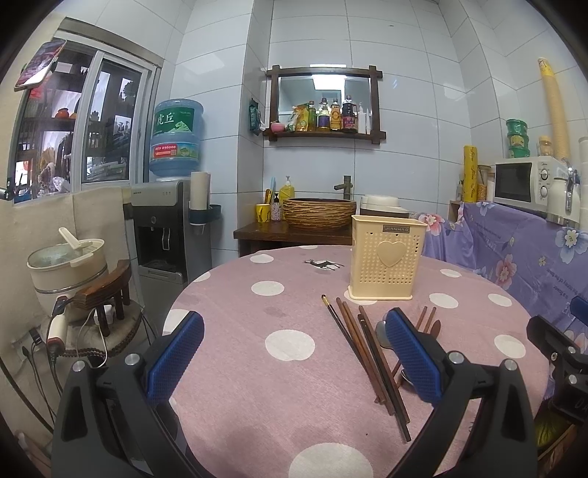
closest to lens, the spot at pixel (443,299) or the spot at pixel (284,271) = spot at pixel (443,299)
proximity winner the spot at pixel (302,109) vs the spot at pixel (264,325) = spot at pixel (264,325)
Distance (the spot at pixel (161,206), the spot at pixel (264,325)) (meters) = 0.803
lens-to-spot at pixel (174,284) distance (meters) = 0.930
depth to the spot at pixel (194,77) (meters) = 0.940
